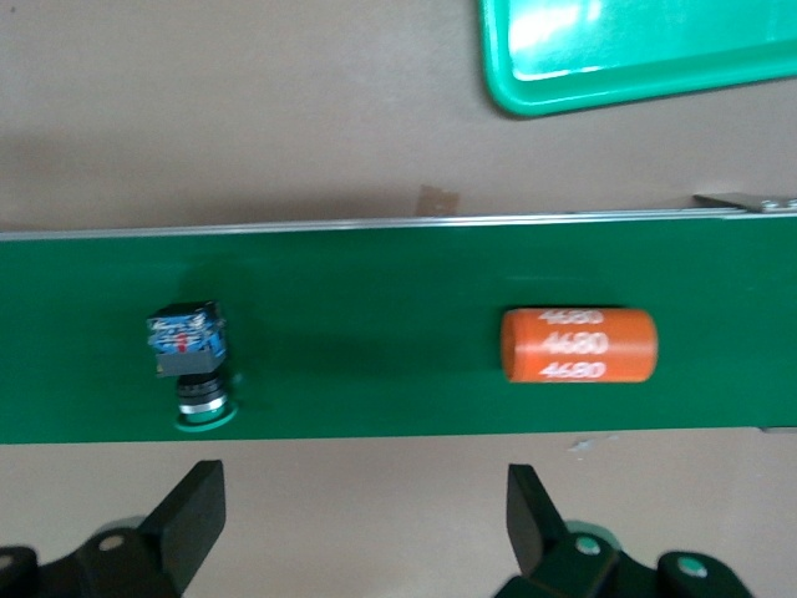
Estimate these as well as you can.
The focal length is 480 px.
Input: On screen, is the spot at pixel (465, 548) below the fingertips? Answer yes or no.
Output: yes
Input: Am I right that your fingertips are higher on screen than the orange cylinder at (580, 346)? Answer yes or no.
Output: no
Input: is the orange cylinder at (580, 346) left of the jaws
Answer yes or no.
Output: no
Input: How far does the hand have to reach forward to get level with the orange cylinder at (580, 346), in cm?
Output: approx. 11.6 centimetres
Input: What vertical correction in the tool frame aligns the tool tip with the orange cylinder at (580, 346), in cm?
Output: up 2.0 centimetres
